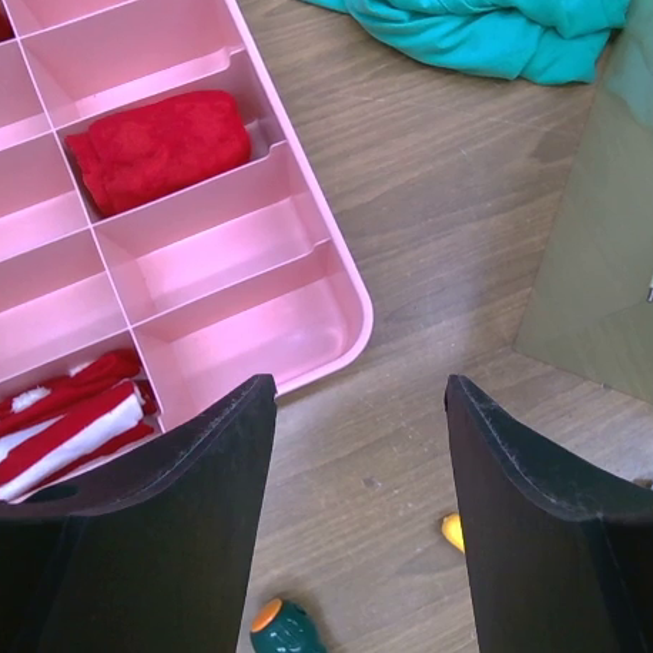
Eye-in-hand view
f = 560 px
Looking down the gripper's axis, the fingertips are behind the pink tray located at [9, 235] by 18.5 cm.
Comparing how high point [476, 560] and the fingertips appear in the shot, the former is lower.
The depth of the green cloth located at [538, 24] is 38.4 cm.
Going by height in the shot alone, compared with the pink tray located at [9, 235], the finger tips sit lower.
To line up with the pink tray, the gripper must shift left.
